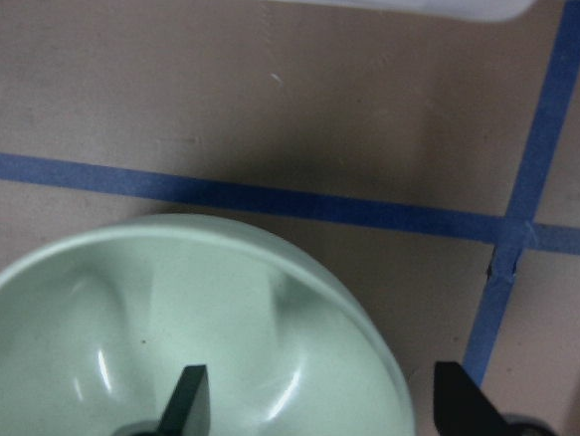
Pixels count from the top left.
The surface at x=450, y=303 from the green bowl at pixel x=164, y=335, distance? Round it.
11 centimeters

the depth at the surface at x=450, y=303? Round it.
18 centimeters

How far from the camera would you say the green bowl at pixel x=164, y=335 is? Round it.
18 centimeters

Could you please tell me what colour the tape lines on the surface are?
The tape lines are dark blue.

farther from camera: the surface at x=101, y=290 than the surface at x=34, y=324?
yes

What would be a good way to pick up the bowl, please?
Grip its rim gently and keep it level

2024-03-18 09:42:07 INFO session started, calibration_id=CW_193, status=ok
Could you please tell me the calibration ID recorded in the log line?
CW_193

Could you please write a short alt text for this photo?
Pale bowl on a taped surface

